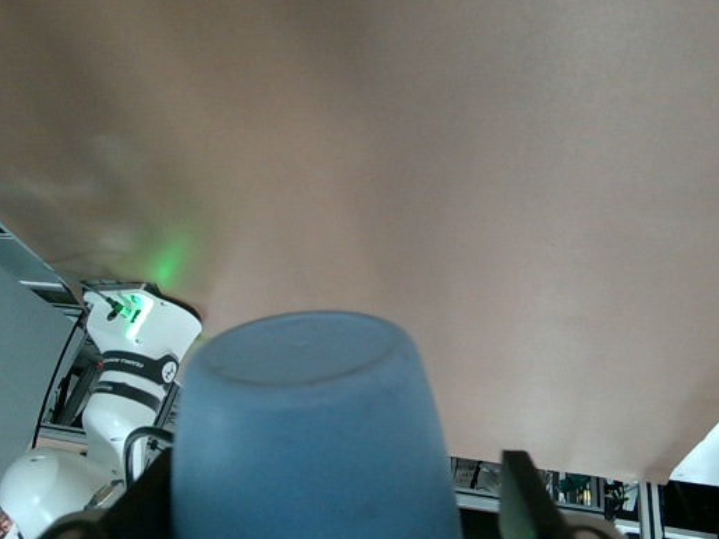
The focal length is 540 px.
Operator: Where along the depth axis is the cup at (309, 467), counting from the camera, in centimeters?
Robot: 11.8 centimeters
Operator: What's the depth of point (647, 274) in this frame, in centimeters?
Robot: 64.0 centimeters
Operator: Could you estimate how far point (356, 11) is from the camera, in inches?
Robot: 17.6 inches
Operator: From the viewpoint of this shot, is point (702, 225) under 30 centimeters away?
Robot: no
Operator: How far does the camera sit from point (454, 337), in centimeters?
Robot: 87.3 centimeters
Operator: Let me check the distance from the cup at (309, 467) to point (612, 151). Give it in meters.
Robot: 0.486 meters
